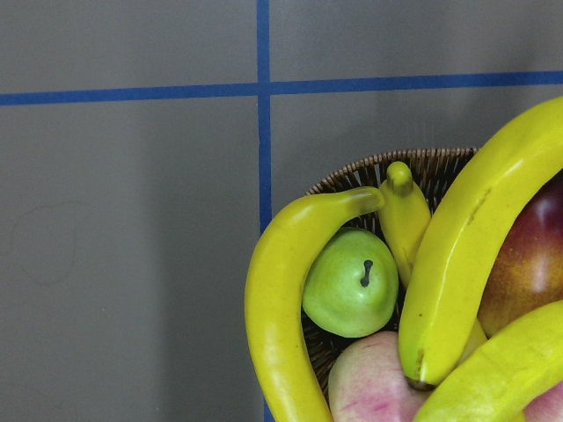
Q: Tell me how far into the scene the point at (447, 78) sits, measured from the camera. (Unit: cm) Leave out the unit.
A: 31.4
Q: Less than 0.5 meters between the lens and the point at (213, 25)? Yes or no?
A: Yes
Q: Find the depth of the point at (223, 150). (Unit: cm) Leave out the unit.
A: 33.7
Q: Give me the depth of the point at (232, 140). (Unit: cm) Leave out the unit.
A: 33.6
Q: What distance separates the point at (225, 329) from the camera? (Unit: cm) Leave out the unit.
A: 34.6
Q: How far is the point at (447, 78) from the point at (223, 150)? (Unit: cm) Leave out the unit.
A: 18.6
